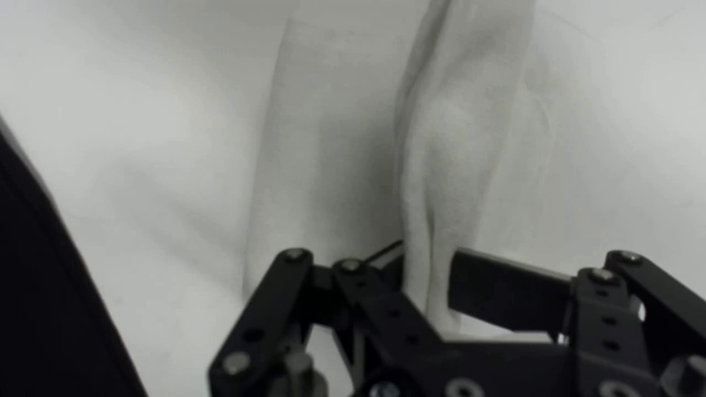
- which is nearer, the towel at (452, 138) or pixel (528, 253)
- The towel at (452, 138)
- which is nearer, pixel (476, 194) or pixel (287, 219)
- Pixel (476, 194)
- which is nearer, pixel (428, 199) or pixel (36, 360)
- Pixel (428, 199)
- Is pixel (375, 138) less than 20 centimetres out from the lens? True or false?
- False
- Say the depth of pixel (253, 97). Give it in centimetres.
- About 23 centimetres
